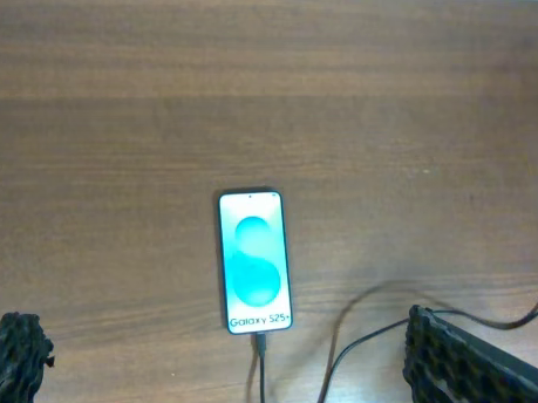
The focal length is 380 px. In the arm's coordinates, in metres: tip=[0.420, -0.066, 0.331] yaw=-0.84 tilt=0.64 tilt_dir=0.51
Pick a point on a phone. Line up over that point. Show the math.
Phone: pixel (252, 216)
Going straight down, the gripper lands at: (177, 277)
Gap right in the image ≈ 0.084 m
Gap up in the image ≈ 0.071 m
Image right, in the arm's axes = (cos(yaw), sin(yaw)) = (cos(-0.84), sin(-0.84)) = (0.667, -0.745)
Image up, in the arm's axes = (-sin(yaw), cos(yaw)) = (0.745, 0.667)
Move = gap right · image right + gap up · image up = 0.084 · (0.667, -0.745) + 0.071 · (0.745, 0.667) = (0.109, -0.015) m
Goal = tip + move = (0.420, -0.066) + (0.109, -0.015) = (0.529, -0.081) m
Length of the move = √(0.109² + (-0.015)²) = 0.110 m
Already lined up (within 0.02 m)? 0.110 ≥ 0.02, so no
